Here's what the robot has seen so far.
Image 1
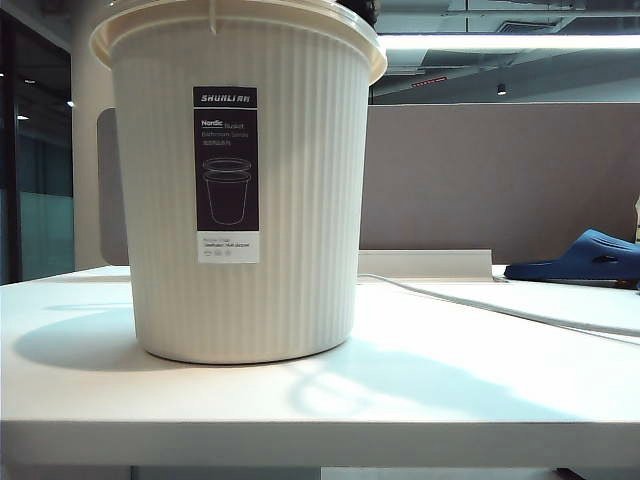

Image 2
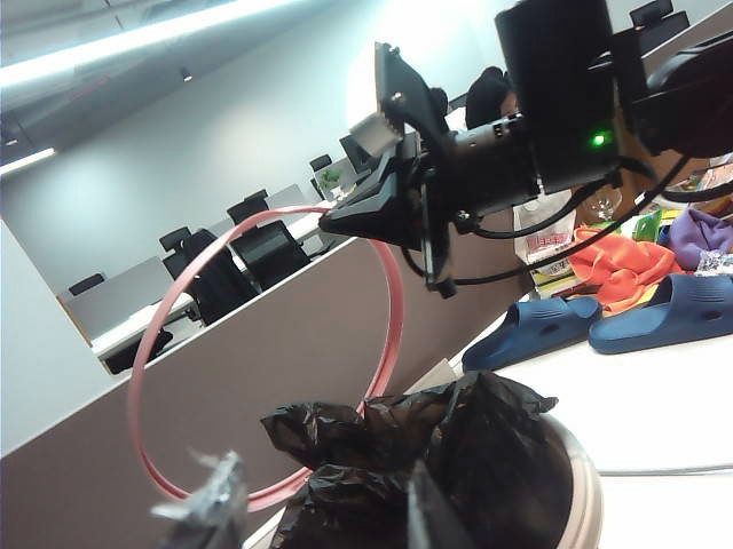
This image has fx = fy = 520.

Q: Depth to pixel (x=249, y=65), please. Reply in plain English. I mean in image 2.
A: I'd say 5.74 metres.
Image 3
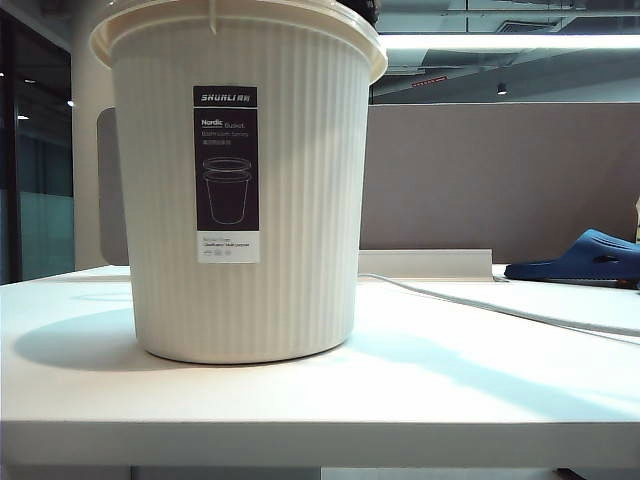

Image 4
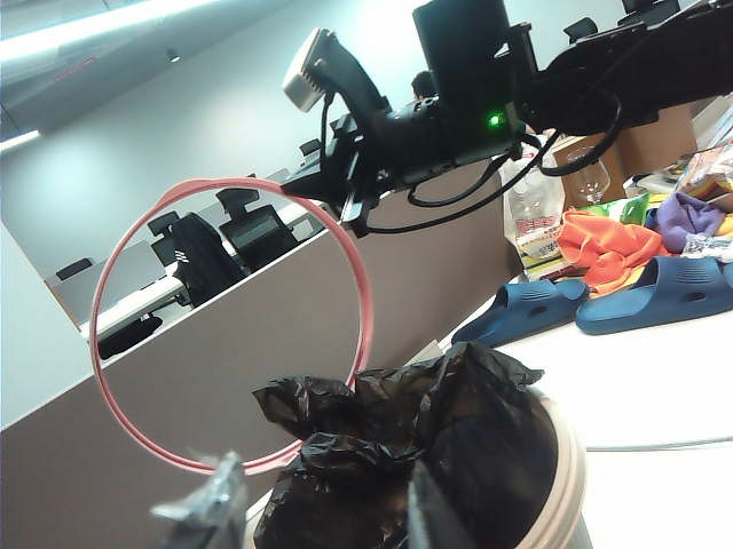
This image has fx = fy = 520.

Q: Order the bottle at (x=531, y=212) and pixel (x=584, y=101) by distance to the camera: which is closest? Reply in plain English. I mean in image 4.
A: Should be pixel (x=584, y=101).
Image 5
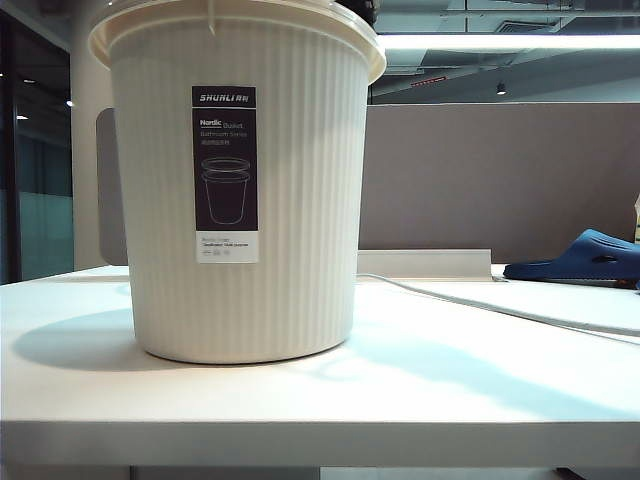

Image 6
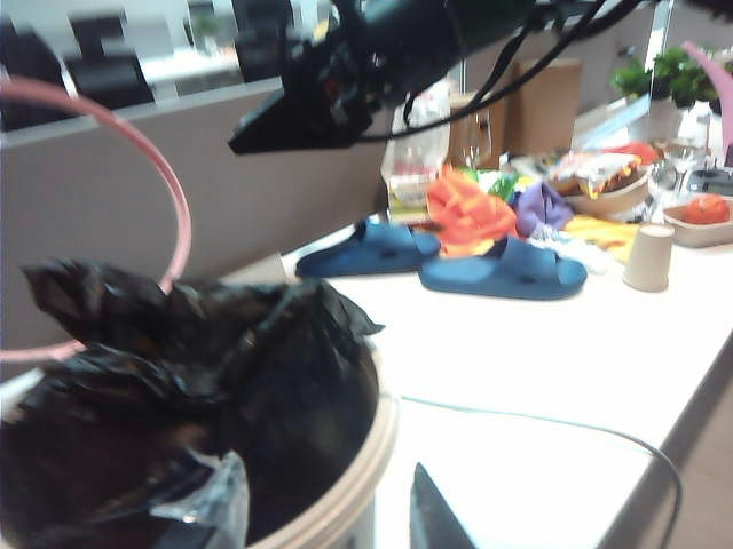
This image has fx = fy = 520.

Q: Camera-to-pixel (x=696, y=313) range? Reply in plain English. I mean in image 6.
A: I'd say 0.81 metres.
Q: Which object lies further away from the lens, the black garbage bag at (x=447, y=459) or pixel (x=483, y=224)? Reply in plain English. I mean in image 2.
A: My answer is pixel (x=483, y=224).
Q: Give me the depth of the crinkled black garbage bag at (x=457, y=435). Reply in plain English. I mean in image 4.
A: Its depth is about 0.31 metres.
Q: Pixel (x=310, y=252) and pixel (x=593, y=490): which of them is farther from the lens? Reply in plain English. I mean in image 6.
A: Farther: pixel (x=310, y=252)
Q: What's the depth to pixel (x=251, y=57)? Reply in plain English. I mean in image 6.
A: It's roughly 3.29 metres from the lens.
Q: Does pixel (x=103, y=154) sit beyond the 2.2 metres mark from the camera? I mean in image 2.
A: yes
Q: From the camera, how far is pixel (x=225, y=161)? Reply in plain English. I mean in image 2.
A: 5.80 metres from the camera.
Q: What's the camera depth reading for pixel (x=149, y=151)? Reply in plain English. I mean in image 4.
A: The camera is 5.44 metres from pixel (x=149, y=151).
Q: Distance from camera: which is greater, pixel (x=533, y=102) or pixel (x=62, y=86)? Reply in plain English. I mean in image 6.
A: Pixel (x=62, y=86) is the farther one.
